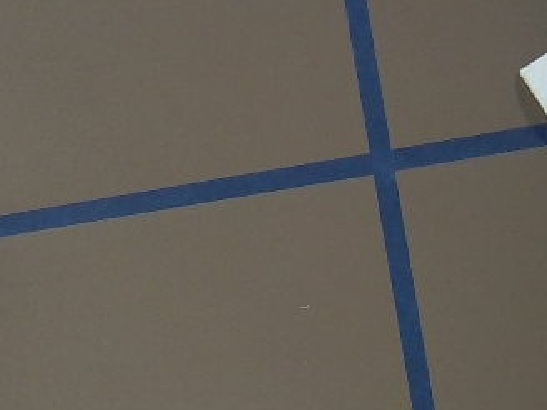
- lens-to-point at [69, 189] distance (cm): 36.1
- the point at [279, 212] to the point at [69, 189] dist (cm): 9.7
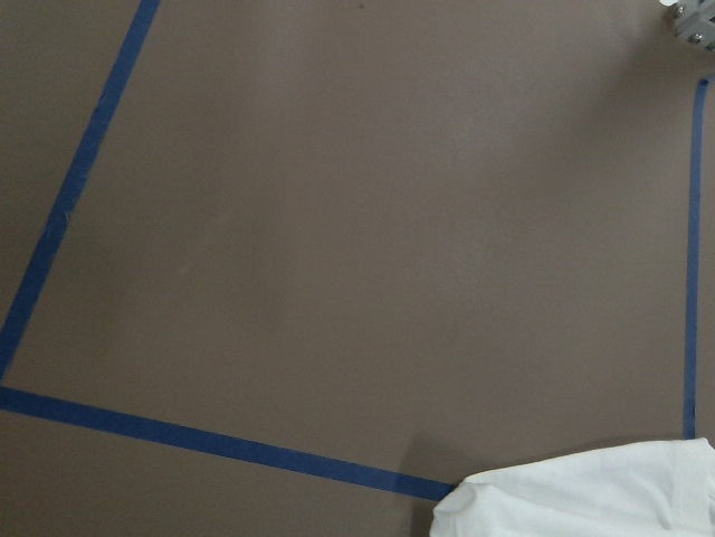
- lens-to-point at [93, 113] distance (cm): 28.0
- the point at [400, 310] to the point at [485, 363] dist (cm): 6.0
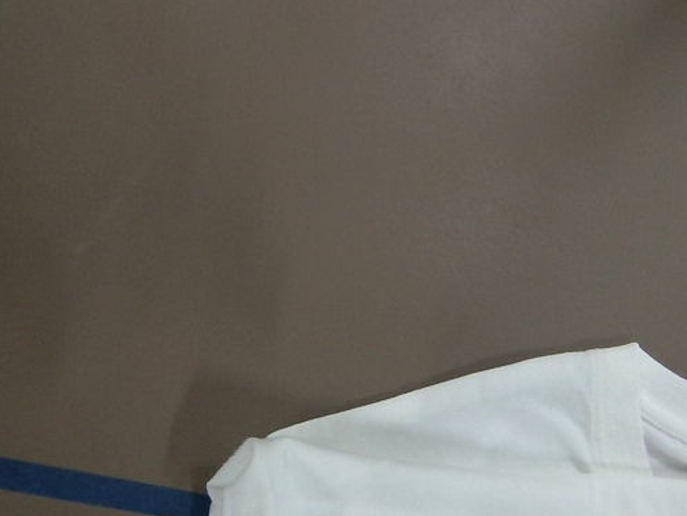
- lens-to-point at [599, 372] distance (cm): 28.0
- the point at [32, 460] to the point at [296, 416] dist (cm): 9.3
